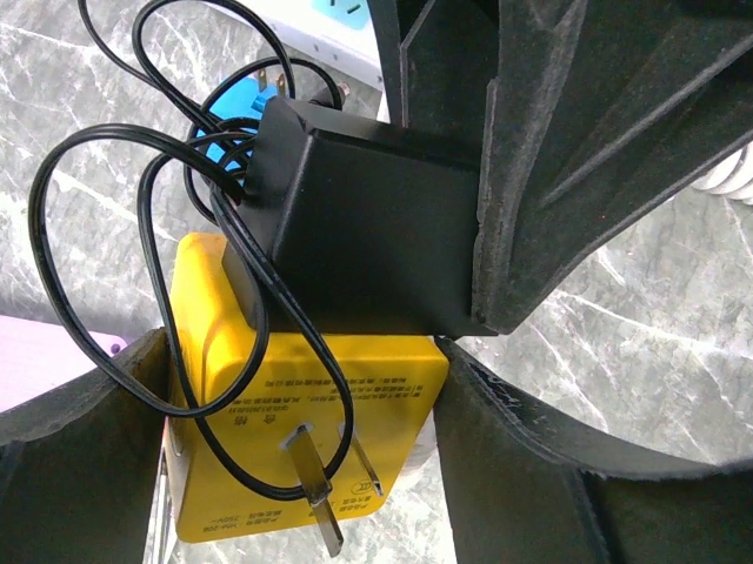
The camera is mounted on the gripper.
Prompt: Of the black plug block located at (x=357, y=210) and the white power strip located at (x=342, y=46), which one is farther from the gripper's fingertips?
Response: white power strip

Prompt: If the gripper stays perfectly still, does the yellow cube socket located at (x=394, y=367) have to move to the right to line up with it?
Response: No

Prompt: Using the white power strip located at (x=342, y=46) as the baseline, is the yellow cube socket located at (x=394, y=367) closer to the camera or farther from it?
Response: closer

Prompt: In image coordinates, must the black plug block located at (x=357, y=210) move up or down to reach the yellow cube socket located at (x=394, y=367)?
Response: down

